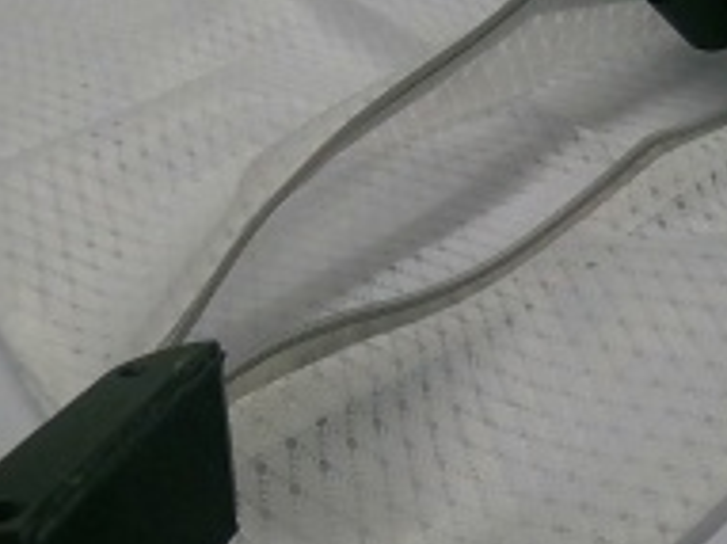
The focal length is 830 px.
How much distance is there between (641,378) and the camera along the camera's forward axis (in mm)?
156

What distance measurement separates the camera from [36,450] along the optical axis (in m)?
0.076

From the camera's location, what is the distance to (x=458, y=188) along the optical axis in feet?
0.673

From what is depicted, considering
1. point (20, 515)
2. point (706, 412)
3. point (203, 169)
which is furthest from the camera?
point (203, 169)

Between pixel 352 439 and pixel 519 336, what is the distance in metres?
0.041

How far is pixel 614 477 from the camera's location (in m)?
0.142

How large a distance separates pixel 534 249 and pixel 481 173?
3.1 cm

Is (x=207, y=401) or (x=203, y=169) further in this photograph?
(x=203, y=169)

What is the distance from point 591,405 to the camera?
15.4 cm

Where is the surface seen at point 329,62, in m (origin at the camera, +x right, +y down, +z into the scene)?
(-0.009, -0.061, 0.252)

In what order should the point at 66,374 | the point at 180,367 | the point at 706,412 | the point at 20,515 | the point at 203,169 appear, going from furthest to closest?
the point at 203,169, the point at 66,374, the point at 706,412, the point at 180,367, the point at 20,515

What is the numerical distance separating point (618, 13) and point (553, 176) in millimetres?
54

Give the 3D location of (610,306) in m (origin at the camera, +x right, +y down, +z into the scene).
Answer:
(0.053, 0.007, 0.170)

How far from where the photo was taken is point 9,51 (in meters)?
0.278

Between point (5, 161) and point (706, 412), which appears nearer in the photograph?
point (706, 412)

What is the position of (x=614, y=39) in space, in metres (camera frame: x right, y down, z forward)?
(0.070, -0.065, 0.227)

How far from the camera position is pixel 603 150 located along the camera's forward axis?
20.7 centimetres

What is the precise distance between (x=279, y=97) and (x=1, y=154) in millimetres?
75

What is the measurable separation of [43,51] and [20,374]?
130mm

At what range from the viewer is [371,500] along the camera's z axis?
14.7 cm

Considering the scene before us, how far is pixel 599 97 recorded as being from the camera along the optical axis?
0.728 feet

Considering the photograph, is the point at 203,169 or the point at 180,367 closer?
the point at 180,367

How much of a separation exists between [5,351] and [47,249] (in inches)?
1.24
